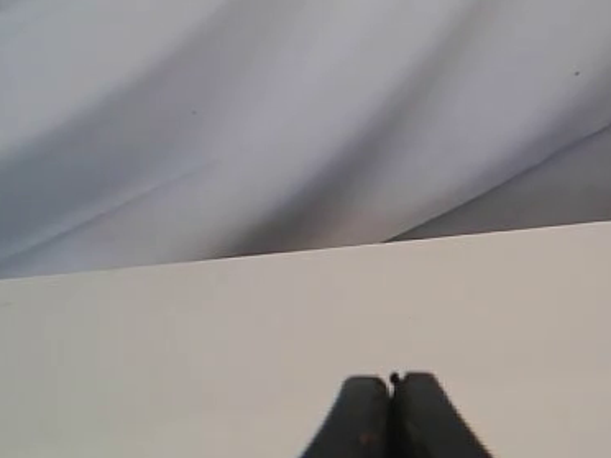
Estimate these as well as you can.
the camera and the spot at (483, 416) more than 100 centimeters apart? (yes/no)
no
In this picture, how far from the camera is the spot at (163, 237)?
roughly 92.4 centimeters
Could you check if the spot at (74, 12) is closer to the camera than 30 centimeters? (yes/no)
no
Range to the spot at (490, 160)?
roughly 92.4 centimeters
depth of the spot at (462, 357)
roughly 53.5 centimeters
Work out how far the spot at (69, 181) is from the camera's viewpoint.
roughly 88.2 centimeters
